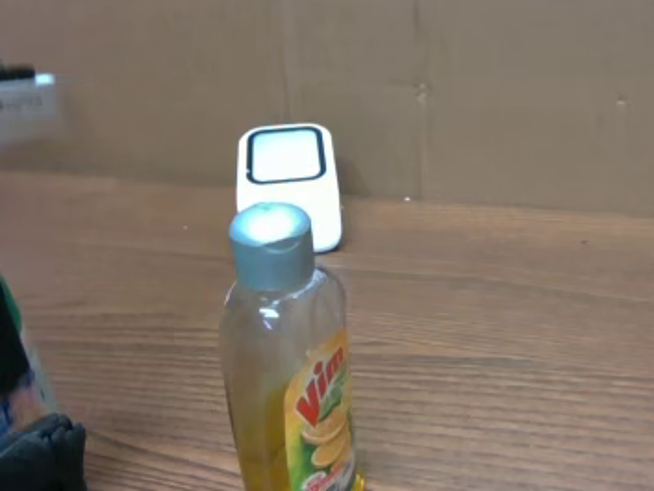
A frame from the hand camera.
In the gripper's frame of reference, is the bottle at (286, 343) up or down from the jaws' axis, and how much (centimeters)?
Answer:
Down by 6.6 centimeters.
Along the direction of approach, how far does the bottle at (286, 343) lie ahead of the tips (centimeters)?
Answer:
12.1 centimeters.
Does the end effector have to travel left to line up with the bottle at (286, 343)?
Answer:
Yes.
